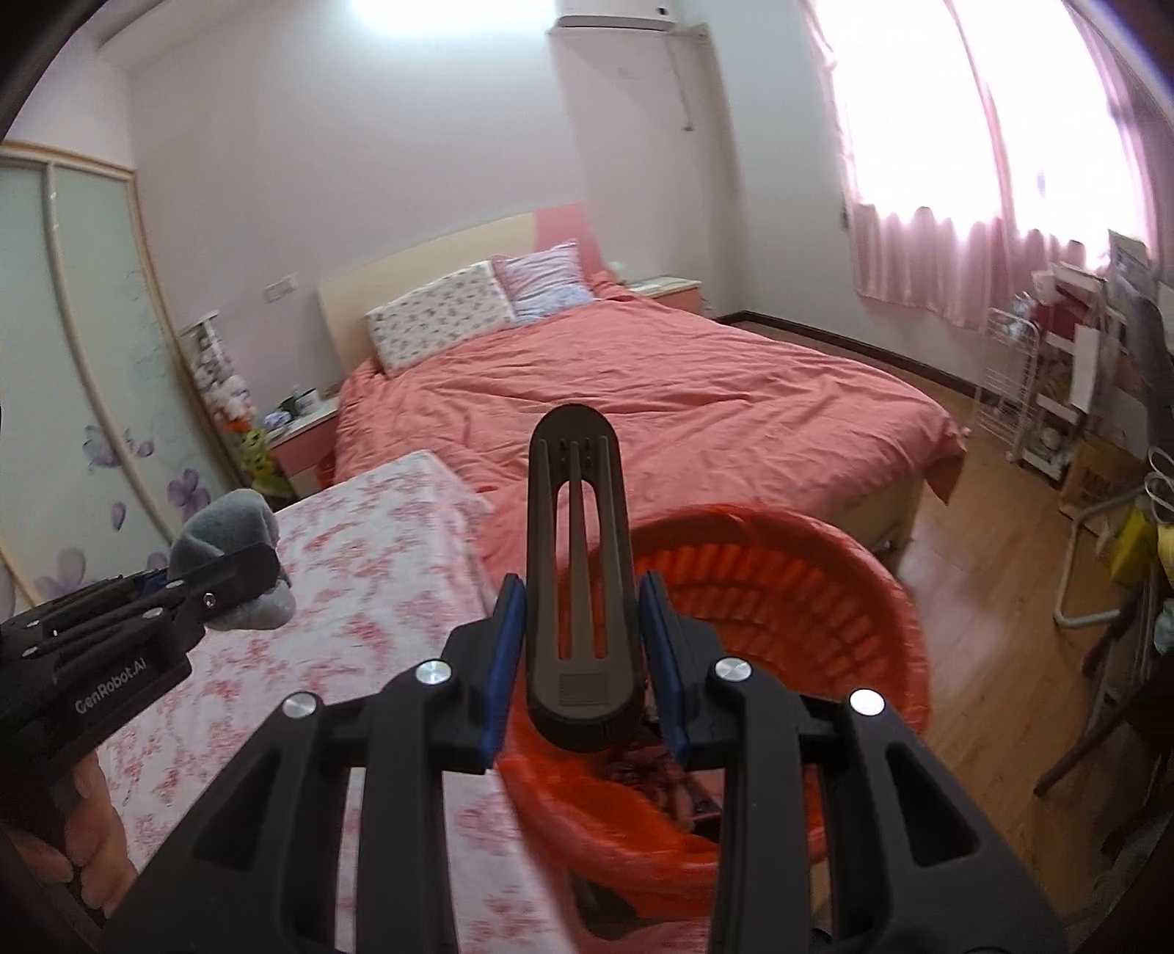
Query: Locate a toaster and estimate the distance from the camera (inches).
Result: not found
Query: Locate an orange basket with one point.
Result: x=844, y=588
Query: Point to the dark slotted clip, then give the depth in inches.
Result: x=580, y=580, 4.8 in
